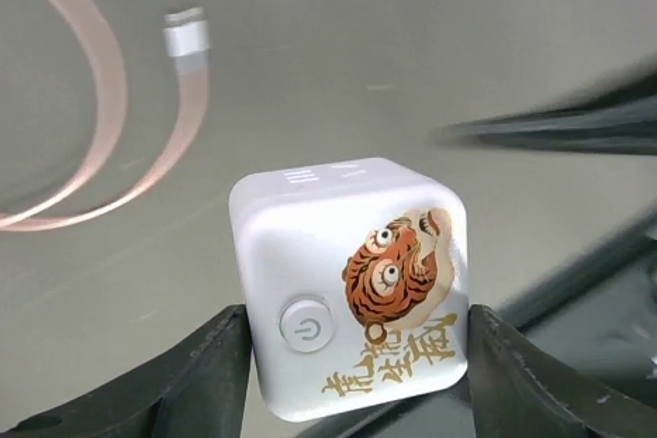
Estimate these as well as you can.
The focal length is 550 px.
Does the tiger sticker have a width larger than 2 inches?
no
